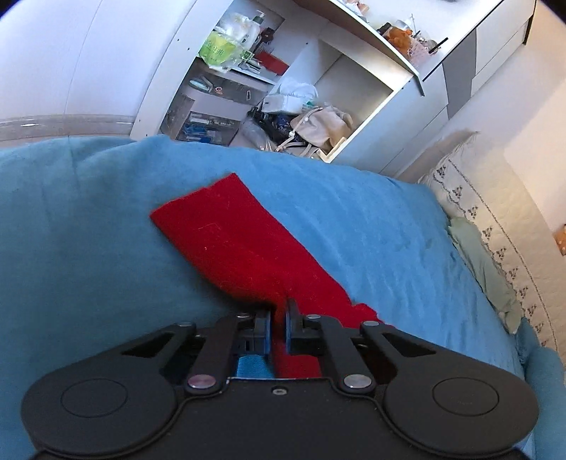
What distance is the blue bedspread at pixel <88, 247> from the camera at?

roughly 11.8 cm

